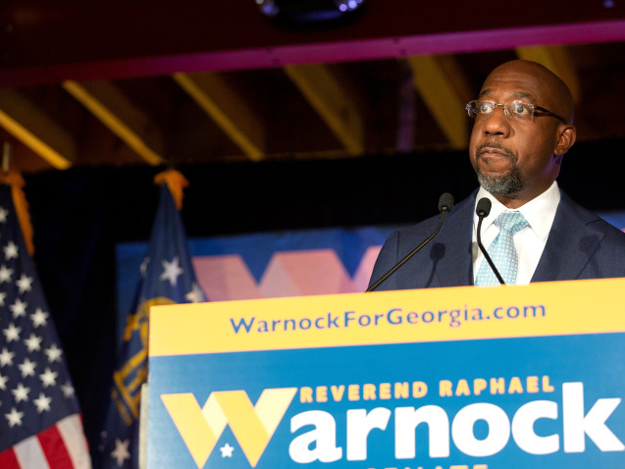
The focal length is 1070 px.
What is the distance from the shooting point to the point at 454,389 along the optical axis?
1.47 meters

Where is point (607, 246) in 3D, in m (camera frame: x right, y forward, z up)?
(0.57, 2.06, -0.02)

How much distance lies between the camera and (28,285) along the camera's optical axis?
16.0 ft

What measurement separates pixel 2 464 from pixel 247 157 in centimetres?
229

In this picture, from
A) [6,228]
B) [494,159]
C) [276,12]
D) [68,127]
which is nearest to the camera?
[494,159]

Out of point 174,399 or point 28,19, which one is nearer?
point 174,399

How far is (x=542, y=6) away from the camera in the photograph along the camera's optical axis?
400 centimetres

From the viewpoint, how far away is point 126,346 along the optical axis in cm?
481

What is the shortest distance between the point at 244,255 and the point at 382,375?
144 inches

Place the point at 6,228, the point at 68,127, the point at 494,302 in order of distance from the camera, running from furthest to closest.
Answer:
the point at 68,127
the point at 6,228
the point at 494,302

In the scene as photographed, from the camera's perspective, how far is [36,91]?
18.7 feet

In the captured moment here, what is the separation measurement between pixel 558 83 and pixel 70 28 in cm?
265

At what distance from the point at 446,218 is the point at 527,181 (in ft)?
0.61

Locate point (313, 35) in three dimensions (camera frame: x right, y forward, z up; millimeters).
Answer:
(4, 4219, 783)

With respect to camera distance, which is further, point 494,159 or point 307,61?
point 307,61

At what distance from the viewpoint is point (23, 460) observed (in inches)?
178

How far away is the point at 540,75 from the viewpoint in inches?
91.1

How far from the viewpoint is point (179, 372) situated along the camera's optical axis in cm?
157

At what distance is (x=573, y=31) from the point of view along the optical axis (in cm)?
403

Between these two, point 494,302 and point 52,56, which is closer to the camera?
point 494,302

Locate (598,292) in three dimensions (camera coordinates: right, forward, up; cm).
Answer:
(39, 145, -8)

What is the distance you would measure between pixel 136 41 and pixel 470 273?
2640mm

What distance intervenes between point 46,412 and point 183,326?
3.23m
